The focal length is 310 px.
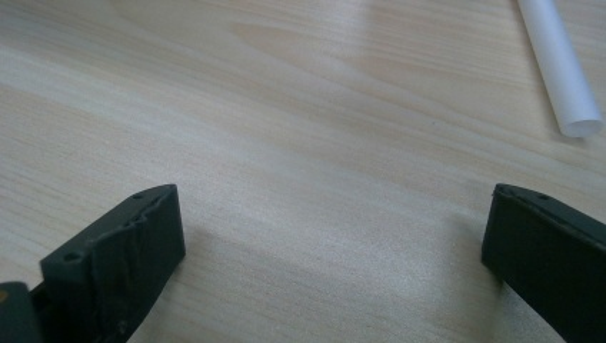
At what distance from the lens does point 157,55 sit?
136 mm

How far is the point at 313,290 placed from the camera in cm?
9.2

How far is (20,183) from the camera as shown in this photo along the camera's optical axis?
0.108m

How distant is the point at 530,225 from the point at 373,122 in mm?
64

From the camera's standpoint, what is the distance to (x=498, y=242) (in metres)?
0.077

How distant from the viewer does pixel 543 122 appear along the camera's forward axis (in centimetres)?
11.8

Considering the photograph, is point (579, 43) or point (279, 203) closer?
point (279, 203)

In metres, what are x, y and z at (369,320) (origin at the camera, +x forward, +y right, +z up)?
(0.088, 0.019, -0.043)

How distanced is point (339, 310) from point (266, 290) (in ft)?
0.072

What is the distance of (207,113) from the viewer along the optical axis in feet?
0.398

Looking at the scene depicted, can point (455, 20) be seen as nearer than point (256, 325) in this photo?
No

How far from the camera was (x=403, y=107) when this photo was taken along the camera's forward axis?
12.2cm

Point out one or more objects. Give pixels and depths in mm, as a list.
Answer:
- thin white paper-wrapped straw [559,67]: 118 mm

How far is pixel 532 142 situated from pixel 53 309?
0.145m

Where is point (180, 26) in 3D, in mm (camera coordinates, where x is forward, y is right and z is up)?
(144, -57, 68)

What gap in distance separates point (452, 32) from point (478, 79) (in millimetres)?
29

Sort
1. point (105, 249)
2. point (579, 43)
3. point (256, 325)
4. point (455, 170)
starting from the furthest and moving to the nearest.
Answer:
point (579, 43)
point (455, 170)
point (256, 325)
point (105, 249)

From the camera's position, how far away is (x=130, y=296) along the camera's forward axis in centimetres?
6.2
